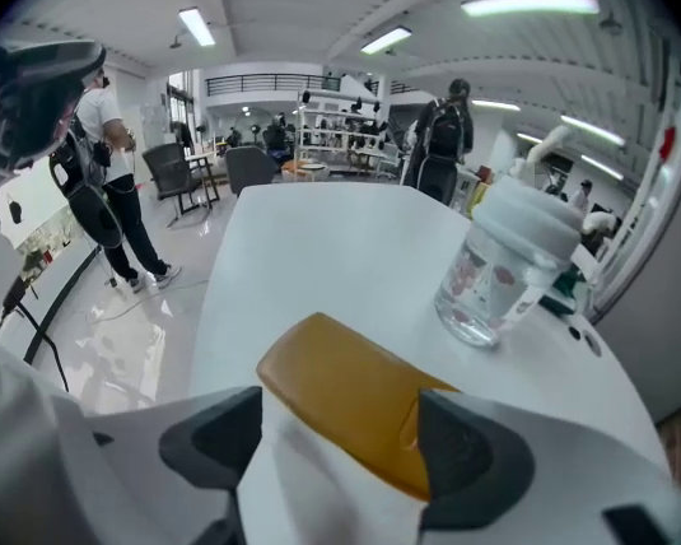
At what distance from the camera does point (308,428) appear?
10.5 centimetres

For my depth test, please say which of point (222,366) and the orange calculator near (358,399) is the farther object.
point (222,366)

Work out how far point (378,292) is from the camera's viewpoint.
22.1 centimetres

